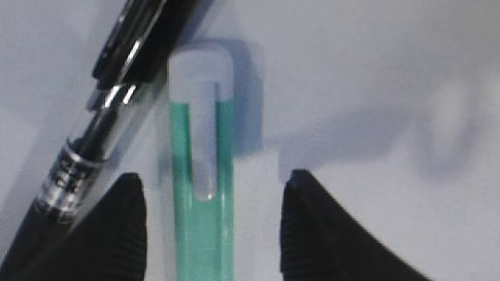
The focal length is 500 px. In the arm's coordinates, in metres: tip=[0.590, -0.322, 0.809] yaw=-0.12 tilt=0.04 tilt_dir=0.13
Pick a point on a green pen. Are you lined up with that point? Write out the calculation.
Green pen: at (202, 194)
Going straight down, the gripper lands at: (211, 183)
Error right in the picture ≈ -0.002 m
Error up in the picture ≈ -0.002 m
Picture right, in the arm's axes = (cos(yaw), sin(yaw)) = (cos(-0.12), sin(-0.12)) = (0.993, -0.120)
Picture up, in the arm's axes = (-sin(yaw), cos(yaw)) = (0.120, 0.993)
Move = error right × picture right + error up × picture up = -0.002 × (0.993, -0.120) + (-0.002) × (0.120, 0.993) = (-0.002, -0.002) m
Goal = tip + move = (0.590, -0.322) + (-0.002, -0.002) = (0.588, -0.324) m
Length of the move = √((-0.002)² + (-0.002)²) = 0.003 m
Lined up (within 0.02 m)? 0.003 < 0.02, so yes
